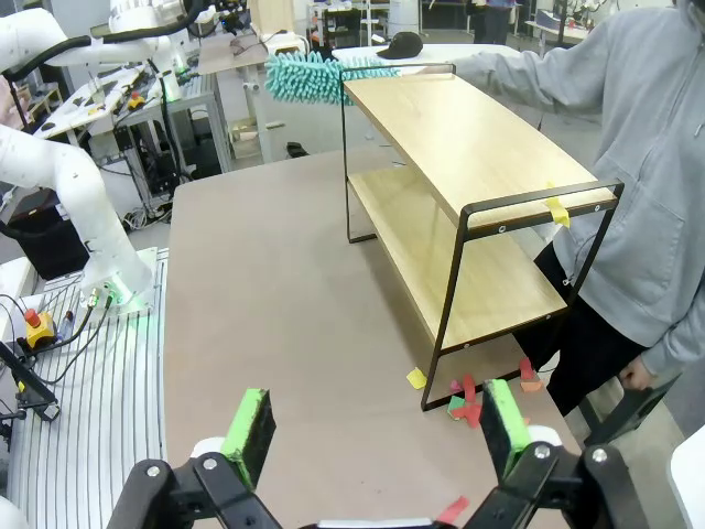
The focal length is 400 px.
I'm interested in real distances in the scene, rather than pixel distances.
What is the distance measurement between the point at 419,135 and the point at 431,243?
0.602 ft

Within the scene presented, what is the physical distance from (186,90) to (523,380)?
232.0 cm

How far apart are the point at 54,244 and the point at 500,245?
2.33 metres

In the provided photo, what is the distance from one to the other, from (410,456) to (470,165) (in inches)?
15.42

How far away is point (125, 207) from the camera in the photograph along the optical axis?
2288 mm

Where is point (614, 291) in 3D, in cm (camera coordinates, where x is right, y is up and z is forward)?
(43.3, -3.0, 55.3)

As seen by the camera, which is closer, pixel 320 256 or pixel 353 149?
pixel 320 256

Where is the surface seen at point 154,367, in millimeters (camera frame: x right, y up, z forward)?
(-431, -207, 782)

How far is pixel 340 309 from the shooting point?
0.71m

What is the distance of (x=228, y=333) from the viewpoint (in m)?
0.68

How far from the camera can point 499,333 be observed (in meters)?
0.47

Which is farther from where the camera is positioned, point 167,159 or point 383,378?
point 167,159

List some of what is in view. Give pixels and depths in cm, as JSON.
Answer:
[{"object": "small yellow scrap", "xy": [560, 206], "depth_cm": 34.8}, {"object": "scraps", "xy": [467, 402], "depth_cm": 56.3}]

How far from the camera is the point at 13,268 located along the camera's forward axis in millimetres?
870

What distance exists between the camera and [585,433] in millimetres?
1209

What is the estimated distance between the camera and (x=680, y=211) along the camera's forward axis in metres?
0.40

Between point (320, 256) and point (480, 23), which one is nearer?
point (320, 256)

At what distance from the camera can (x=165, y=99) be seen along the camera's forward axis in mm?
1825
